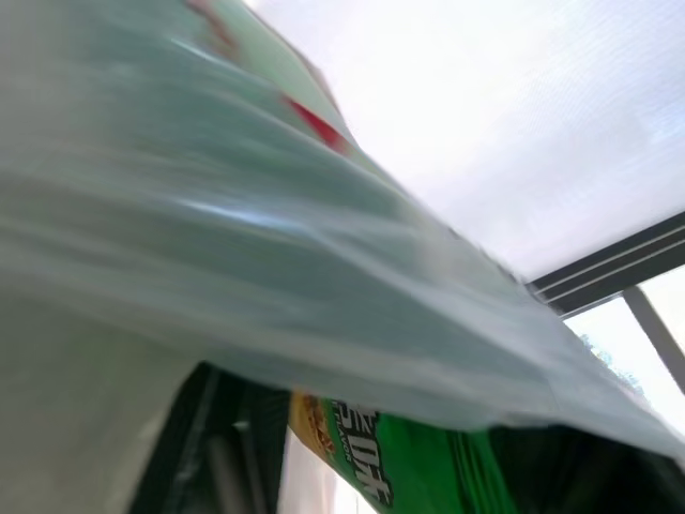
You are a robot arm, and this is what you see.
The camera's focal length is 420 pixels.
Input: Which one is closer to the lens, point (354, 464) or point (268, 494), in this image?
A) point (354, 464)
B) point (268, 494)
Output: B)
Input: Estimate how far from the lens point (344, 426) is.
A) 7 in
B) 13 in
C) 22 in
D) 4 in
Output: D)
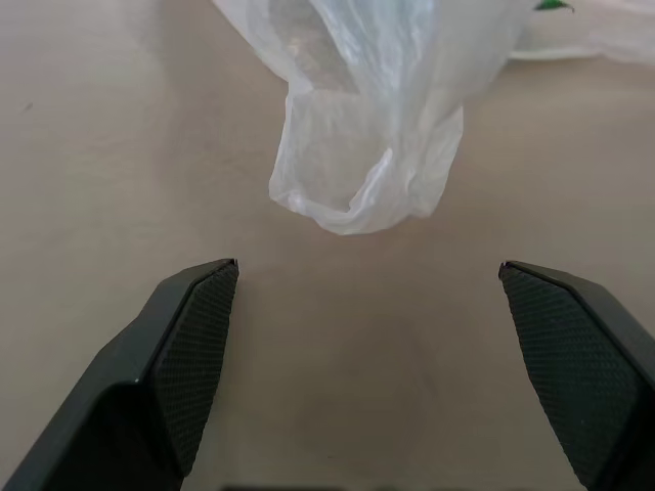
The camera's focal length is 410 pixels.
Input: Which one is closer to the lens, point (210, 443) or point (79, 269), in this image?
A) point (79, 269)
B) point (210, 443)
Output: B)
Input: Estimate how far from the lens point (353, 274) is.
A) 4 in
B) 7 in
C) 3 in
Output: A)
